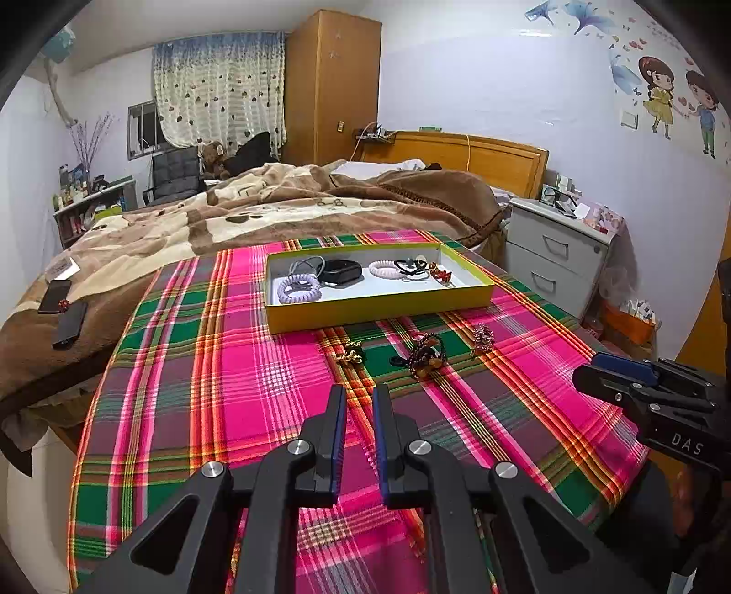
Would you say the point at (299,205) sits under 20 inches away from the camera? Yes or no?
No
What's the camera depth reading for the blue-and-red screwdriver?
Not in this picture
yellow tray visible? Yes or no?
Yes
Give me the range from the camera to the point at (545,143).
About 37.9 inches
